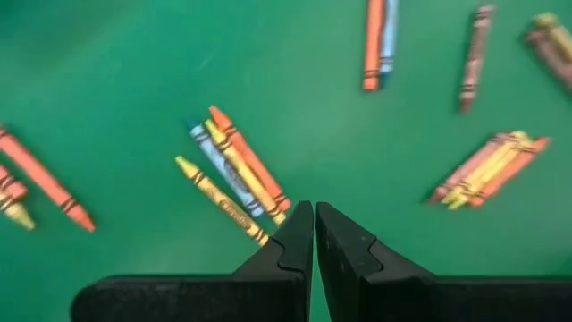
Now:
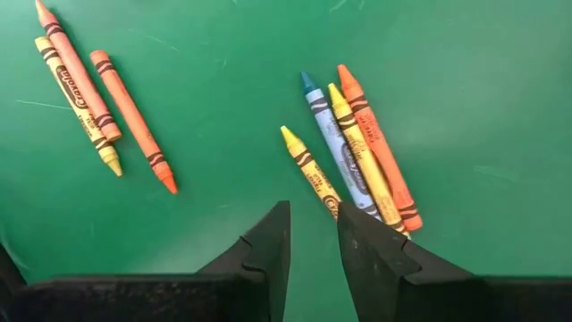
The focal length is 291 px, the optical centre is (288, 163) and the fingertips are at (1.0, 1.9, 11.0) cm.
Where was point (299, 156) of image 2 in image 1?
[194, 176]
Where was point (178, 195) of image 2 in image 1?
[96, 231]
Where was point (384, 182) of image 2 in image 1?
[258, 181]
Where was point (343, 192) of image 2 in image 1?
[233, 195]
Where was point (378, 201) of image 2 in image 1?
[257, 196]
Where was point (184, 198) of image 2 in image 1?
[102, 232]
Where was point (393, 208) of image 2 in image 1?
[269, 198]
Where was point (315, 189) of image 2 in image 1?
[211, 198]
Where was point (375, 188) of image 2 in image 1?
[253, 187]
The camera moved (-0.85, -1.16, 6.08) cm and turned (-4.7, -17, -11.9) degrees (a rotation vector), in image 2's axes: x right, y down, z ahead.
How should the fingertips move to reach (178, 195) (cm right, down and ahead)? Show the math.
Same point in image 1: (96, 231)
Lens distortion: small
With the camera's turn undone = (96, 231) rotated by (4.7, 17, 11.9) degrees = (197, 172)
Shift in y = 172 - 195 = -23 px
Pixels from centre = 172 - 163 = 9 px
Depth = (focal length * move down - pixels from centre * move ahead) / shift = (291 * (-1.16) - 9 * 6.08) / (-23) = (-337.56 - 54.72) / (-23) = -392.28 / (-23) = 17.1 cm
Right of the camera = (x - centre x) * depth / focal length = (178 - 288) * 17.1 / 291 = -6.5 cm
Down from the camera = (y - centre y) * depth / focal length = (195 - 163) * 17.1 / 291 = 1.9 cm
Offset = (right, down, depth) - fingertips = (-6.5, 1.9, 17.1) - (1.0, 1.9, 11.0) = (-7.5, 0.0, 6.1) cm
Between the fingers? no
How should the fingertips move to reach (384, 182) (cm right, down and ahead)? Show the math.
Same point in image 1: (258, 181)
Lens distortion: small
With the camera's turn undone = (258, 181) rotated by (4.7, 17, 11.9) degrees = (344, 160)
Shift in x = 344 - 384 = -40 px
Pixels from centre = 344 - 288 = 56 px
Depth = (focal length * move right - pixels from centre * move ahead) / shift = (291 * (-0.85) - 56 * 6.08) / (-40) = (-247.35 - 340.48) / (-40) = -587.83 / (-40) = 14.7 cm
Right of the camera = (x - centre x) * depth / focal length = (384 - 288) * 14.7 / 291 = 4.8 cm
Down from the camera = (y - centre y) * depth / focal length = (182 - 163) * 14.7 / 291 = 1.0 cm
Offset = (right, down, depth) - fingertips = (4.8, 1.0, 14.7) - (1.0, 1.9, 11.0) = (3.8, -0.9, 3.7) cm
Between the fingers? no
